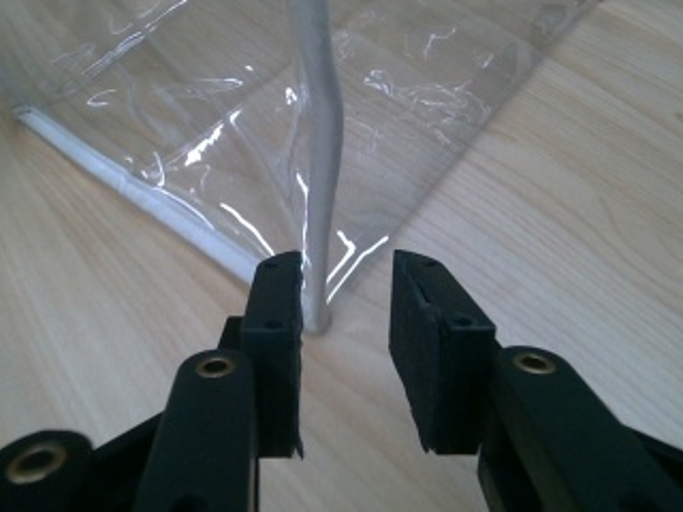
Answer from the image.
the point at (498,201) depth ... 20.1 centimeters
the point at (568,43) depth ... 24.6 centimeters
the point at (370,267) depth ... 18.8 centimeters
